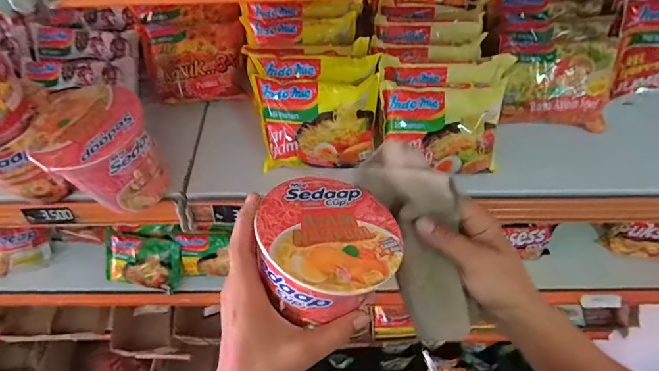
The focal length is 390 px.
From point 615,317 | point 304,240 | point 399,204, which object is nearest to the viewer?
point 304,240

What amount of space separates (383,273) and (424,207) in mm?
61

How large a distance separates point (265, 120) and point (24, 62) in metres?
0.352

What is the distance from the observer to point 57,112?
397 millimetres

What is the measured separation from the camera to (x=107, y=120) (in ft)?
1.272

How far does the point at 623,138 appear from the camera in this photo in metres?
0.810

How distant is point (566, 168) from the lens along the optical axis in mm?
946

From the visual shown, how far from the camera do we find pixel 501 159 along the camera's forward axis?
1048 millimetres

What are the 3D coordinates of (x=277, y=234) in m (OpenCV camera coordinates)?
(-0.035, 0.033, 0.269)

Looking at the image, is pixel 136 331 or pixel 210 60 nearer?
pixel 210 60

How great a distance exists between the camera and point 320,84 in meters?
0.419

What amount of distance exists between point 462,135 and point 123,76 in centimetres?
42.6

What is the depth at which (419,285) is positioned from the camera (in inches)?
12.20

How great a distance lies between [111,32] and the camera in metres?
0.526

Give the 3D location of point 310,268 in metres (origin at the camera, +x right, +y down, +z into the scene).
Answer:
(-0.013, 0.054, 0.255)

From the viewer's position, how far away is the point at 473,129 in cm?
43.3

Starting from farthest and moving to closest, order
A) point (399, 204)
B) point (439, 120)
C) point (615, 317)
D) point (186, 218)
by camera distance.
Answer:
point (615, 317) > point (186, 218) > point (439, 120) > point (399, 204)

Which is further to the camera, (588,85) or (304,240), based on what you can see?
(588,85)

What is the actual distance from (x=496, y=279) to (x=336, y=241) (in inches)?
4.74

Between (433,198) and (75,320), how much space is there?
119.2 centimetres

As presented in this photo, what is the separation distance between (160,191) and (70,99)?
129 millimetres

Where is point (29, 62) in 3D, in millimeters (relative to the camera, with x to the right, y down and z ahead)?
(-397, -163, 521)

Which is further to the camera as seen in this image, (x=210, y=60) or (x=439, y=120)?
(x=210, y=60)
